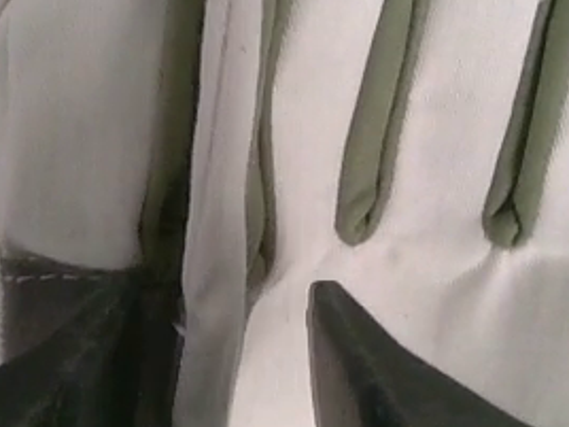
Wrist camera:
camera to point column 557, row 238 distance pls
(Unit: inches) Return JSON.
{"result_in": 6.9}

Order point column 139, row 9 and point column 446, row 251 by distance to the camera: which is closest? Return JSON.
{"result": "point column 139, row 9"}

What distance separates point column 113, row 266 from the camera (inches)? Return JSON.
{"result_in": 5.6}

